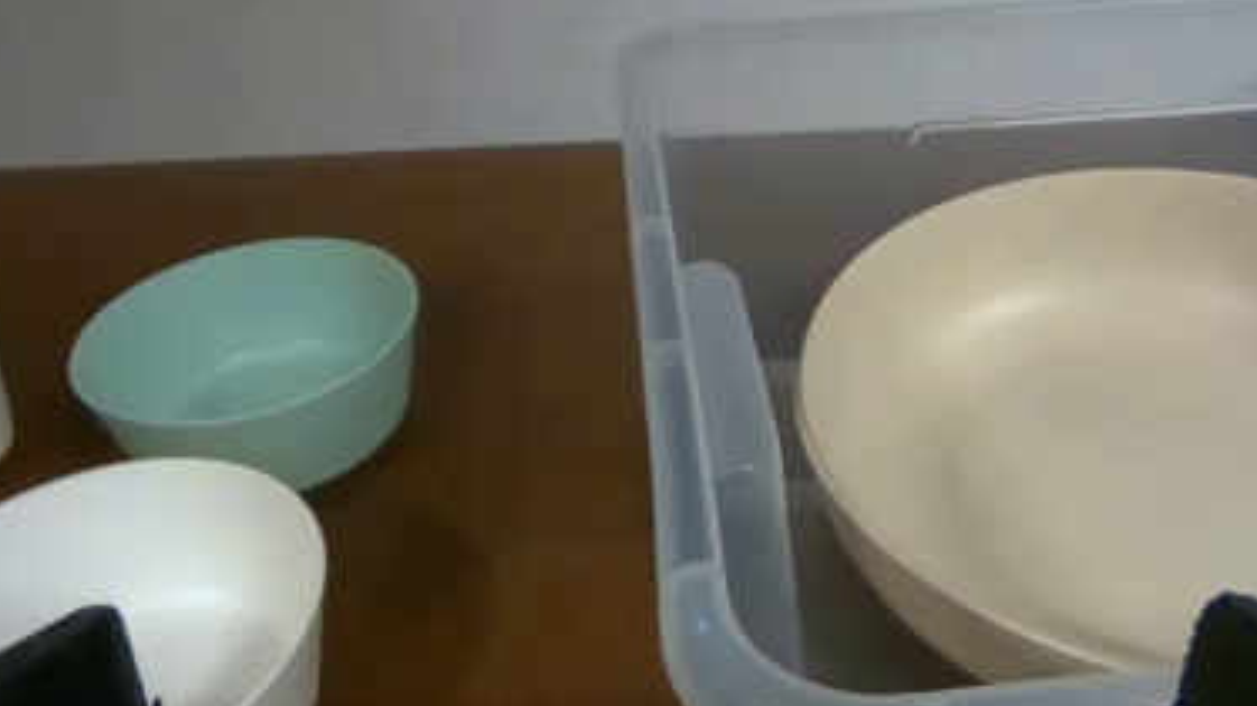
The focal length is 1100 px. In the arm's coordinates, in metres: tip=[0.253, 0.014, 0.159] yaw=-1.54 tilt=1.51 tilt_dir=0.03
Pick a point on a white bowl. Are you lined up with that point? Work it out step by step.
White bowl: at (1178, 388)
Where the gripper would land if it went straight down: below the picture
Error right in the picture ≈ 0.156 m
Error up in the picture ≈ 0.223 m
Picture right, in the arm's axes = (cos(yaw), sin(yaw)) = (cos(-1.54), sin(-1.54)) = (0.031, -1.000)
Picture up, in the arm's axes = (-sin(yaw), cos(yaw)) = (1.000, 0.031)
Move = error right × picture right + error up × picture up = 0.156 × (0.031, -1.000) + 0.223 × (1.000, 0.031) = (0.228, -0.149) m
Target = tip + move = (0.253, 0.014) + (0.228, -0.149) = (0.481, -0.135) m
Distance to move = √(0.228² + (-0.149)²) = 0.272 m
Lined up (within 0.02 m)? 0.272 ≥ 0.02, so no
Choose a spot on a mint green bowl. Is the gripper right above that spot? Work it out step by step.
Mint green bowl: at (243, 361)
Where the gripper would land if it went straight down: below the picture
Error right in the picture ≈ -0.180 m
Error up in the picture ≈ 0.292 m
Picture right, in the arm's axes = (cos(yaw), sin(yaw)) = (cos(-1.54), sin(-1.54)) = (0.031, -1.000)
Picture up, in the arm's axes = (-sin(yaw), cos(yaw)) = (1.000, 0.031)
Move = error right × picture right + error up × picture up = -0.180 × (0.031, -1.000) + 0.292 × (1.000, 0.031) = (0.286, 0.189) m
Target = tip + move = (0.253, 0.014) + (0.286, 0.189) = (0.539, 0.203) m
Distance to move = √(0.286² + 0.189²) = 0.343 m
Lined up (within 0.02 m)? 0.343 ≥ 0.02, so no
